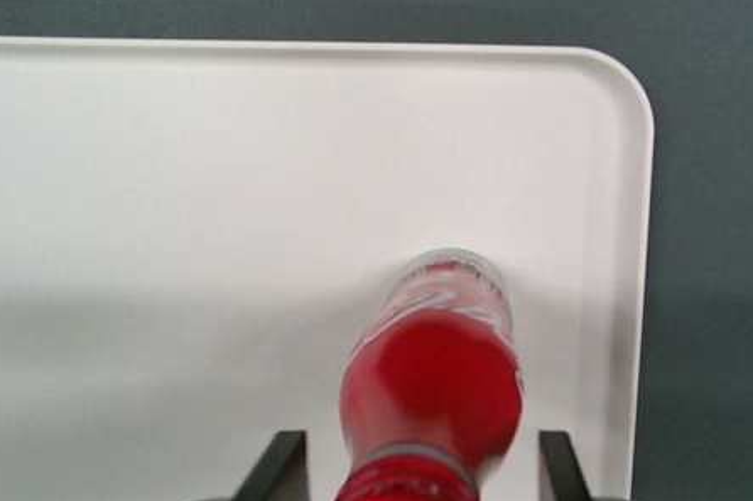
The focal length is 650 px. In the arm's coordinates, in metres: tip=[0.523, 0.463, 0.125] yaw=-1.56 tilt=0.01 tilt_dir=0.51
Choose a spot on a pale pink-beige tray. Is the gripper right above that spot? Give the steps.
Pale pink-beige tray: at (110, 257)
Going straight down, the gripper lands at: (414, 461)
Error right in the picture ≈ -0.147 m
Error up in the picture ≈ 0.031 m
Picture right, in the arm's axes = (cos(yaw), sin(yaw)) = (cos(-1.56), sin(-1.56)) = (0.011, -1.000)
Picture up, in the arm's axes = (-sin(yaw), cos(yaw)) = (1.000, 0.011)
Move = error right × picture right + error up × picture up = -0.147 × (0.011, -1.000) + 0.031 × (1.000, 0.011) = (0.029, 0.147) m
New position = tip + move = (0.523, 0.463) + (0.029, 0.147) = (0.552, 0.610) m
Length of the move = √(0.029² + 0.147²) = 0.150 m
Lined up (within 0.02 m)? 0.150 ≥ 0.02, so no
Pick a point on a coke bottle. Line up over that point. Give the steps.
Coke bottle: at (433, 390)
Going straight down, the gripper lands at: (414, 461)
Error right in the picture ≈ 0.005 m
Error up in the picture ≈ 0.019 m
Picture right, in the arm's axes = (cos(yaw), sin(yaw)) = (cos(-1.56), sin(-1.56)) = (0.011, -1.000)
Picture up, in the arm's axes = (-sin(yaw), cos(yaw)) = (1.000, 0.011)
Move = error right × picture right + error up × picture up = 0.005 × (0.011, -1.000) + 0.019 × (1.000, 0.011) = (0.019, -0.005) m
New position = tip + move = (0.523, 0.463) + (0.019, -0.005) = (0.542, 0.458) m
Length of the move = √(0.019² + (-0.005)²) = 0.01965 m
Lined up before moving (within 0.02 m)? 0.01965 < 0.02, so yes
